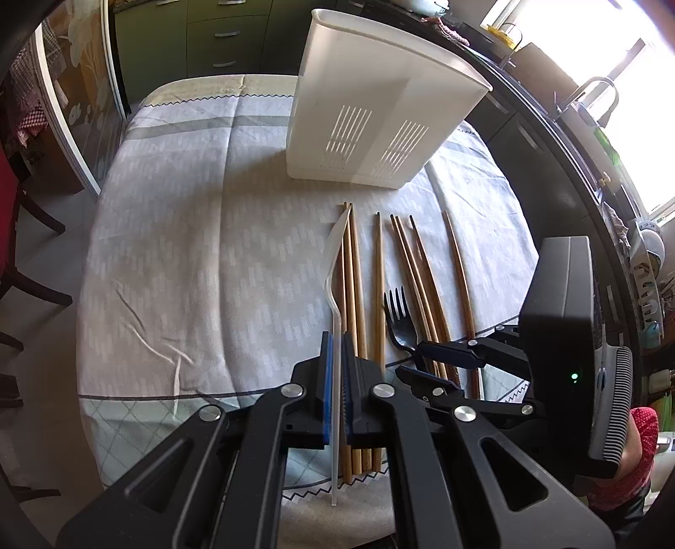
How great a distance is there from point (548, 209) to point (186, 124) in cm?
96.7

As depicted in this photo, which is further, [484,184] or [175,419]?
[484,184]

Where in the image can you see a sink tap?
(616, 92)

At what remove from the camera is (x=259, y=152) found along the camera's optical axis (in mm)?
245

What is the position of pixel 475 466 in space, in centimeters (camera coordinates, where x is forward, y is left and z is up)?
(4.2, -3.3, -4.5)

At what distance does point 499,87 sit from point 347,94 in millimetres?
866

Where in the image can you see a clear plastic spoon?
[336, 243]

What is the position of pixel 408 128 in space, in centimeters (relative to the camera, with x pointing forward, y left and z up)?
(18.5, -6.1, 12.4)

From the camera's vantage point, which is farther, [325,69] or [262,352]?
[262,352]

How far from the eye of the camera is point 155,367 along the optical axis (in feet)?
0.500

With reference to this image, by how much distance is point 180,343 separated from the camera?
16.6 cm

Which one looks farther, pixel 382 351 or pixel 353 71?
pixel 382 351

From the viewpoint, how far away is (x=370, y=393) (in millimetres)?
77

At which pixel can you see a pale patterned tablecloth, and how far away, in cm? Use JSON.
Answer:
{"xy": [190, 236], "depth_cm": 19.5}

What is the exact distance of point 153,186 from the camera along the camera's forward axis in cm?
19.8

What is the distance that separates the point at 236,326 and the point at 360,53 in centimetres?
20.9

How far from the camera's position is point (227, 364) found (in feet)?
0.562

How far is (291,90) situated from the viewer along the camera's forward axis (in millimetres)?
301

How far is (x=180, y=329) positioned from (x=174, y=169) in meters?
0.161

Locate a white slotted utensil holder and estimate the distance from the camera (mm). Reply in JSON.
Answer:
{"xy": [375, 110], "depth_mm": 167}

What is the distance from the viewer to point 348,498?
15.5cm
